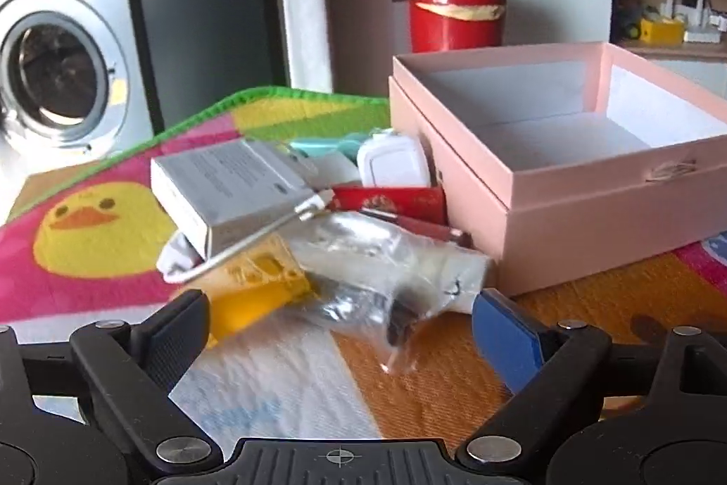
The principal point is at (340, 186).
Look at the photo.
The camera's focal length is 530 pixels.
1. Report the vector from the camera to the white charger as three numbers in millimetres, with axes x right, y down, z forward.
[34, -7, 304]
